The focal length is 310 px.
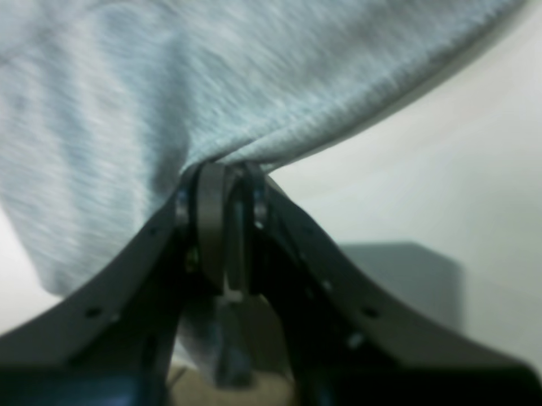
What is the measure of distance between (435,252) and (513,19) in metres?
0.077

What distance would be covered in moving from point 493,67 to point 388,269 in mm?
74

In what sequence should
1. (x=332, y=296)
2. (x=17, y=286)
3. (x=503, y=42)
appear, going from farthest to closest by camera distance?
(x=17, y=286), (x=503, y=42), (x=332, y=296)

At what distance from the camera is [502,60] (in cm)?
10.2

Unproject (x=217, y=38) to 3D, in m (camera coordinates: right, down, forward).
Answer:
(-0.019, -0.059, 0.110)

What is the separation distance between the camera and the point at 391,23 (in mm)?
100

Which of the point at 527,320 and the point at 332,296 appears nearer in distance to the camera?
the point at 332,296

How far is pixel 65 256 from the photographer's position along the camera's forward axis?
13.2 cm

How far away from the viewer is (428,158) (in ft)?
0.353

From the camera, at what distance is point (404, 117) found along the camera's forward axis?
0.354ft

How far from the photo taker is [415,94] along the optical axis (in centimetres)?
10.5

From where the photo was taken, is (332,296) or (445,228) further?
(445,228)

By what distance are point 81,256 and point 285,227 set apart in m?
0.102

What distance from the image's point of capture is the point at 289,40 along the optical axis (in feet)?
0.344

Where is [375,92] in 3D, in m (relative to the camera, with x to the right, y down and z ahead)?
(0.033, -0.036, 0.102)

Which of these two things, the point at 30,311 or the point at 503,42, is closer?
the point at 503,42

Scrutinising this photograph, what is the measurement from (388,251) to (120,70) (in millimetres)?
125

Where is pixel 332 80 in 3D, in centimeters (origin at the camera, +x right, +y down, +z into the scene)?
(2.0, -4.1, 10.4)

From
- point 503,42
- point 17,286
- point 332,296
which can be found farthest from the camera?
point 17,286

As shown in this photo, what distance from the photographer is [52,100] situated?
12.8cm

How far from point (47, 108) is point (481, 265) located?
0.594 feet

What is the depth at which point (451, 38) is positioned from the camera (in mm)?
98
